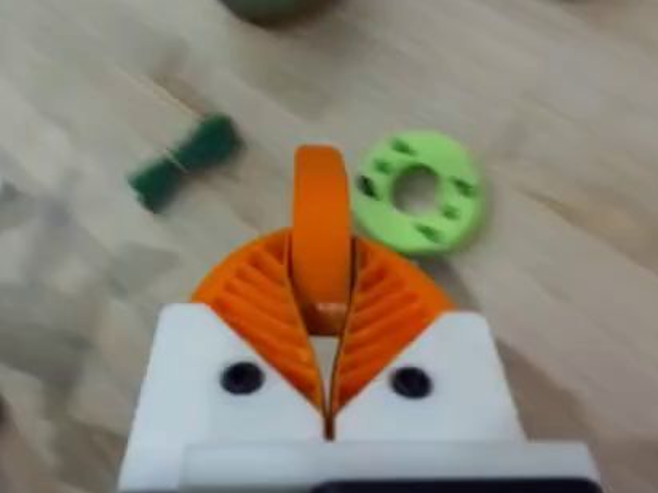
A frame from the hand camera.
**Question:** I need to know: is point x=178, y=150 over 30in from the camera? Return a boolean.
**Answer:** False

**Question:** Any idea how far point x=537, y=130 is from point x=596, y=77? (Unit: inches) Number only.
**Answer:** 2.2

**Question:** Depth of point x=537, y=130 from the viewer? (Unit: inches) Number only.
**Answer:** 16.2

